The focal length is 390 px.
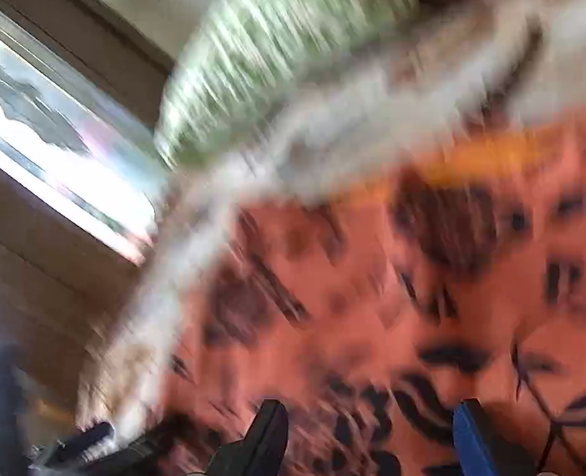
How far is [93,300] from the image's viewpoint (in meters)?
1.003

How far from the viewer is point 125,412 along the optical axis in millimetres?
416

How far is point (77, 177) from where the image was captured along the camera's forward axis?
1030 mm

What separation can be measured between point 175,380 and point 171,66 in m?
1.233

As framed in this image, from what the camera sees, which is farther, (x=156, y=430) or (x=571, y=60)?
(x=571, y=60)

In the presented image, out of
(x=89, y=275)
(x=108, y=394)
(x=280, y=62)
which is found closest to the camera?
(x=108, y=394)

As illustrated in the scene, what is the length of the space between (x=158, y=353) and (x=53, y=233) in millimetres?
757

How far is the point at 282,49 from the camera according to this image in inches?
21.08

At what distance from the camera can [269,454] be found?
9.2cm

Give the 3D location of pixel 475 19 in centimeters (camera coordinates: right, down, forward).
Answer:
(21.6, -29.9, 41.1)

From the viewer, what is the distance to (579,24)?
10.23 inches

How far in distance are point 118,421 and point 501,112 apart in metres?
0.526

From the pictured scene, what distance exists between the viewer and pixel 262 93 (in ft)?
1.950

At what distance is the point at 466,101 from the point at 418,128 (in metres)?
0.051

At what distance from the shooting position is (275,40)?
0.536m

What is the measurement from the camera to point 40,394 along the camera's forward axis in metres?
0.851

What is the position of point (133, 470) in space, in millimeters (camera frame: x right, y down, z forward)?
(-97, 123, 179)

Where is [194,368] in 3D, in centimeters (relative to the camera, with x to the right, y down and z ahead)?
(-7.4, 9.1, 26.3)

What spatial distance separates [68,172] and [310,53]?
0.844 m

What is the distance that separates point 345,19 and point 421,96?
198mm

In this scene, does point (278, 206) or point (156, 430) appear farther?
point (278, 206)

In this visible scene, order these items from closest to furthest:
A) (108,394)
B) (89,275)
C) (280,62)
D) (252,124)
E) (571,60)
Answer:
(571,60) < (108,394) < (280,62) < (252,124) < (89,275)

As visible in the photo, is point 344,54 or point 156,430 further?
point 344,54
